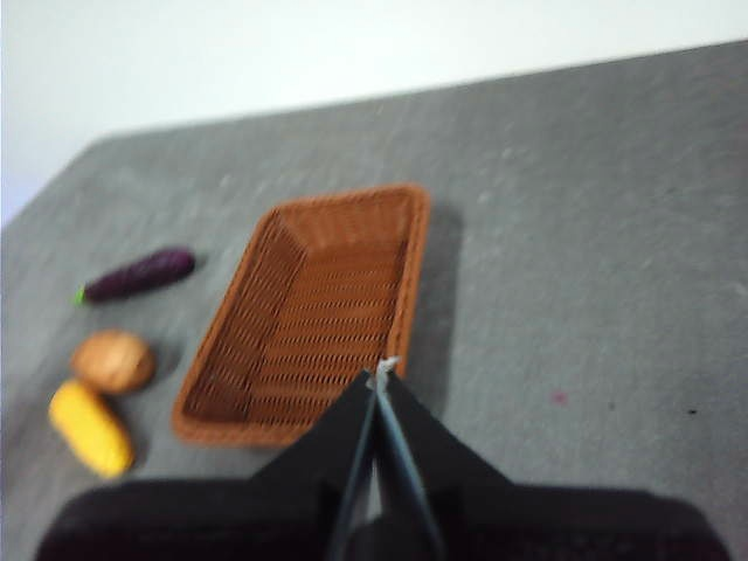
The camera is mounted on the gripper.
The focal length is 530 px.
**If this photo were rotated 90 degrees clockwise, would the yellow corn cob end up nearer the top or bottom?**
Top

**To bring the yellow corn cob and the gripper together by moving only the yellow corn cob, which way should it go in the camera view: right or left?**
Right

